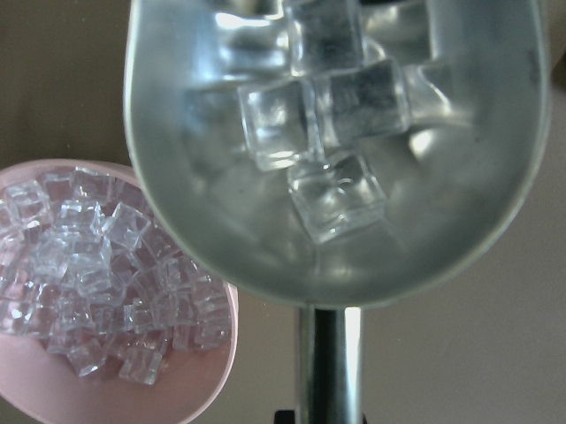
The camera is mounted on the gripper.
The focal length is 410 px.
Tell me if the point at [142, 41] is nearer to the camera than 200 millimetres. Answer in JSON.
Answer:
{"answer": true}
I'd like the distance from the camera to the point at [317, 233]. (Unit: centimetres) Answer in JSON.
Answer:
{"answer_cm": 9.9}
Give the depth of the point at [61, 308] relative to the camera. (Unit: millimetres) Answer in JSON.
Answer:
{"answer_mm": 312}
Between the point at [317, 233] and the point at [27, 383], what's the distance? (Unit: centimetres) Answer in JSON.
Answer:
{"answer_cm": 30.4}
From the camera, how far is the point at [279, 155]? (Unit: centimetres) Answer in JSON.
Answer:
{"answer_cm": 10.0}
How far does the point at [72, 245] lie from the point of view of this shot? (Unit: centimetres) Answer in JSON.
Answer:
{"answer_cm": 27.1}
